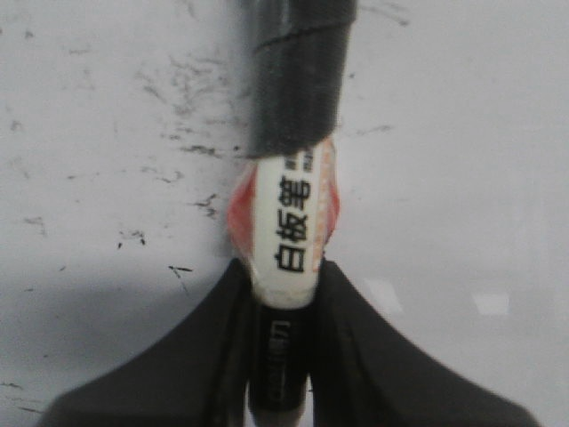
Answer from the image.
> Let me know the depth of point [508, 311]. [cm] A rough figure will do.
Approximately 13 cm
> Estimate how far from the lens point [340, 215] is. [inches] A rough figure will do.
Approximately 5 in
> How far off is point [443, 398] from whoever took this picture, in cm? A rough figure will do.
Approximately 6 cm
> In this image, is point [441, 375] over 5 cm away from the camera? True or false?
True
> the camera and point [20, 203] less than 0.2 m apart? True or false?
True
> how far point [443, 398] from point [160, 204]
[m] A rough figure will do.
Approximately 0.09 m
